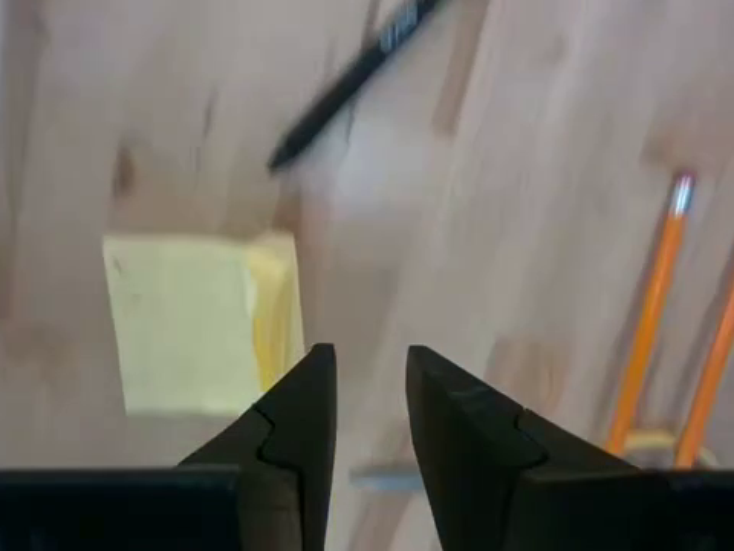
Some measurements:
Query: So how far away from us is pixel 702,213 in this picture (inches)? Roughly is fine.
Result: That's 10 inches.
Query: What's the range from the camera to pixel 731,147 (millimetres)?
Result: 241 millimetres.
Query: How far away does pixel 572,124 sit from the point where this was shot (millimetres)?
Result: It's 222 millimetres away.
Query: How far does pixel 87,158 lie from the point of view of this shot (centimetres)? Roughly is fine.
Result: Somewhere near 18 centimetres.
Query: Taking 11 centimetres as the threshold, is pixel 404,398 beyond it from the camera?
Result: Yes.
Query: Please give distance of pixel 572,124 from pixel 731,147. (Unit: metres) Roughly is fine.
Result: Roughly 0.08 metres in a straight line.
